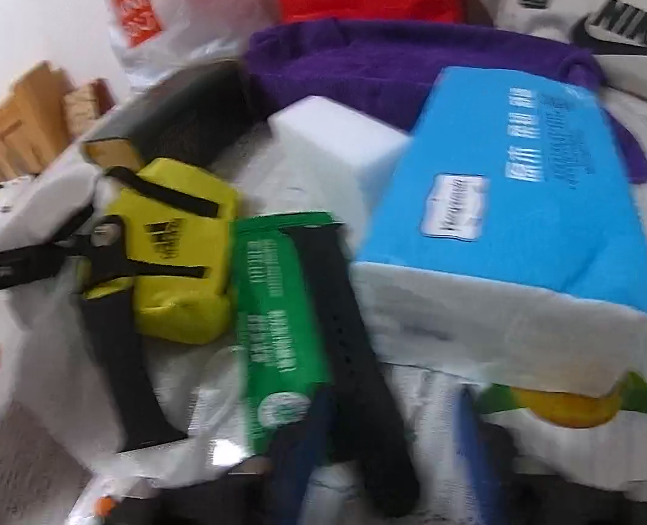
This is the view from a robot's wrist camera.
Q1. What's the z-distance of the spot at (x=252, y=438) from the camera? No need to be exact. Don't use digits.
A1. twelve centimetres

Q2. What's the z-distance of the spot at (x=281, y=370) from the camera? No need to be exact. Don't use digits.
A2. thirteen centimetres

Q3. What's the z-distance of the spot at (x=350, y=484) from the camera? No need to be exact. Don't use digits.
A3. eleven centimetres

